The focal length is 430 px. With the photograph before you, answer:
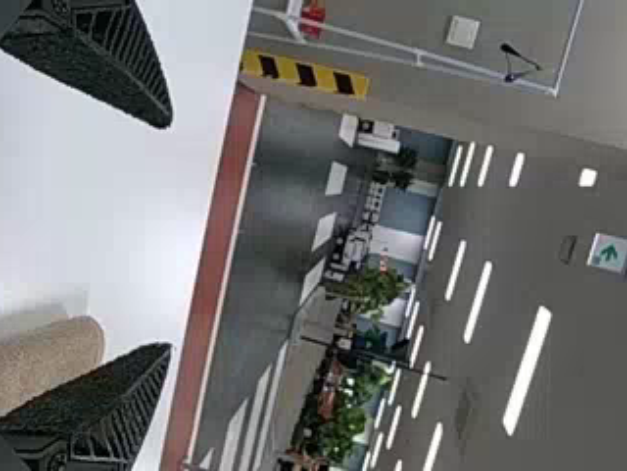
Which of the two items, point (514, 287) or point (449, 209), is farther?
point (449, 209)

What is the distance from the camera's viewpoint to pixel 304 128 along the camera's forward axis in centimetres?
440.2

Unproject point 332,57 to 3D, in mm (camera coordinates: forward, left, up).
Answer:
(1984, -89, 834)

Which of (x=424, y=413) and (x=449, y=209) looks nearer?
(x=424, y=413)

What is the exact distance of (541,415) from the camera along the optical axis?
11.165ft

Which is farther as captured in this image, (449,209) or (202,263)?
(449,209)

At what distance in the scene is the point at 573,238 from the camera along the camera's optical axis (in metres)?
3.586

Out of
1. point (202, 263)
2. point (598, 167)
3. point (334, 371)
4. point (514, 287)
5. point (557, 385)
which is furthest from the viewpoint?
point (334, 371)

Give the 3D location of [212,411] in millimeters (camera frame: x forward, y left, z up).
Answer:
(3768, 877, -1535)

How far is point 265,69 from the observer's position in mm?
2080

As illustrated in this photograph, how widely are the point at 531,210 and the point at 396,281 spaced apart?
499.1 cm

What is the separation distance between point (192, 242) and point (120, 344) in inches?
6.06

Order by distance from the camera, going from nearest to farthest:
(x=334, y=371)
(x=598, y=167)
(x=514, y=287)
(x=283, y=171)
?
(x=598, y=167), (x=283, y=171), (x=514, y=287), (x=334, y=371)

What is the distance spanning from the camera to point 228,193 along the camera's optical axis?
287.2 cm

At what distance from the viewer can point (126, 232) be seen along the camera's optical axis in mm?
421

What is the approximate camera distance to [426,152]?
13161 mm

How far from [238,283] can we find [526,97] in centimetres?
258.9

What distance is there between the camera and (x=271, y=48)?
2.017 metres

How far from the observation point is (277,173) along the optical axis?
3.881m

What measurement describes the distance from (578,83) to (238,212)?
2.246m

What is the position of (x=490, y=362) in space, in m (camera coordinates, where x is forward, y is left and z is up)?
(4.988, -2.144, -1.529)

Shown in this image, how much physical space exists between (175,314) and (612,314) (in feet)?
10.457

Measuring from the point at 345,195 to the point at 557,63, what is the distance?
23.898 feet
